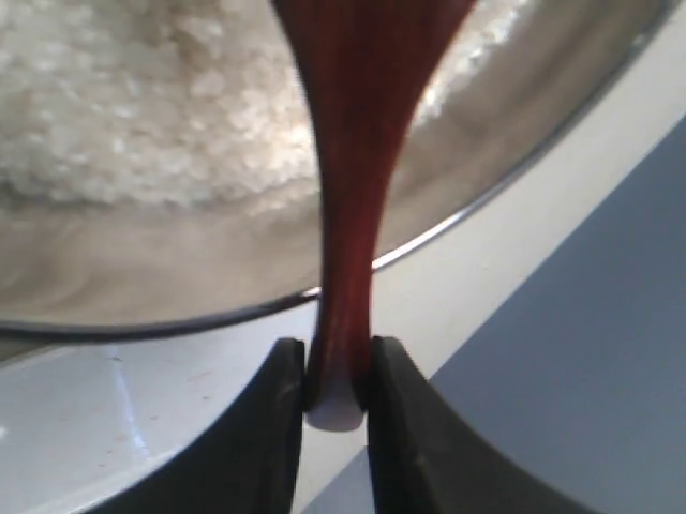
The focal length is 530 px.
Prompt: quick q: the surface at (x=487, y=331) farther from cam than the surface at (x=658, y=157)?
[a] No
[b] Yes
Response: b

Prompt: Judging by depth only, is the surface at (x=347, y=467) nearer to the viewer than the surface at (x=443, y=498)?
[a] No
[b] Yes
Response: a

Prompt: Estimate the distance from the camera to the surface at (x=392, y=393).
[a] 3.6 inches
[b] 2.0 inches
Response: a

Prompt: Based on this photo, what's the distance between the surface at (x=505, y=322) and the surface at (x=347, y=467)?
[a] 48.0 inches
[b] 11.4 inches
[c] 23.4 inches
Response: b

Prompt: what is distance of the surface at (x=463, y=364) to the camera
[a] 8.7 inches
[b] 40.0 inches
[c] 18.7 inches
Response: c

